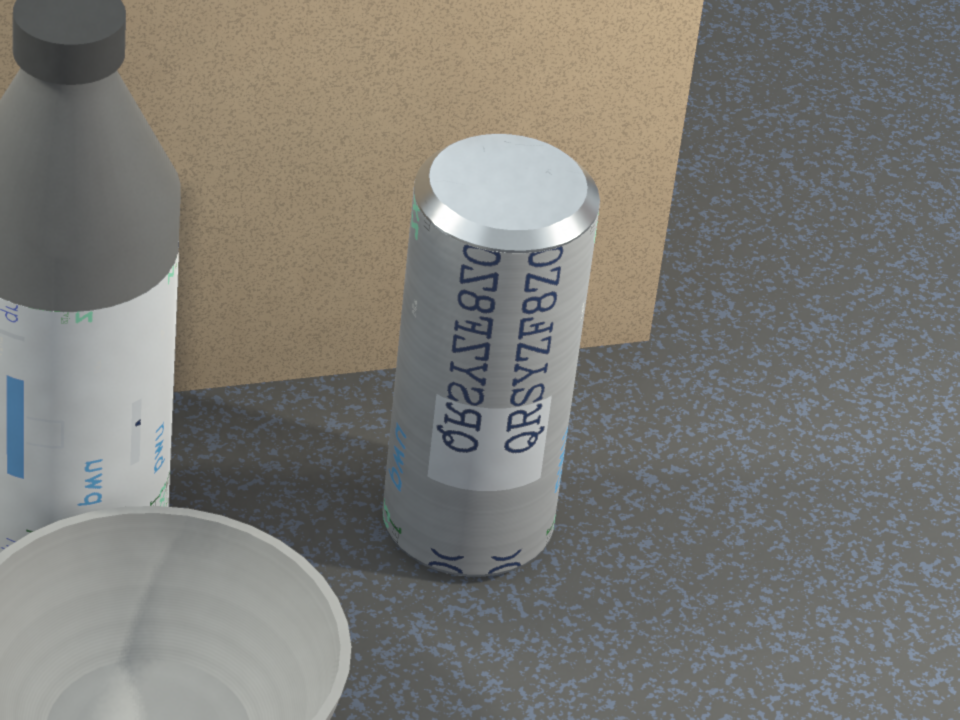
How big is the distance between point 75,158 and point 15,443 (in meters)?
0.096

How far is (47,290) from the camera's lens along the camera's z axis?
2.954ft

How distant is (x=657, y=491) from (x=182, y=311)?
0.524 ft

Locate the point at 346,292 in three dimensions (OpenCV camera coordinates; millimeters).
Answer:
(-42, -21, 1051)

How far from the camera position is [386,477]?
100.7cm

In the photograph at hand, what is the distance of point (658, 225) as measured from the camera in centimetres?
106.8

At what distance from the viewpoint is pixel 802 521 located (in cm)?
103.9

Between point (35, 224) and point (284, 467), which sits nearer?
point (35, 224)

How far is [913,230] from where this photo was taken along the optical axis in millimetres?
1160

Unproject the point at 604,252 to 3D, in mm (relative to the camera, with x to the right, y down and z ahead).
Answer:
(40, -35, 1069)

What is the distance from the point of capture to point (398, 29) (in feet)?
3.245

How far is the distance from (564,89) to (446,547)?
5.79 inches

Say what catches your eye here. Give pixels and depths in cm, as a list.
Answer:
- can (487,352): 94.3 cm

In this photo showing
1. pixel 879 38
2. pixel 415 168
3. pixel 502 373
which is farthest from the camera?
pixel 879 38

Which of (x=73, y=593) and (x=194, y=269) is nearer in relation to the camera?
(x=73, y=593)

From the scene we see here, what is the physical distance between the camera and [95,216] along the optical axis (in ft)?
2.927

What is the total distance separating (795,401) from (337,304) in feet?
0.508

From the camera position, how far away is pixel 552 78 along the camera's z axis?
1.017 meters
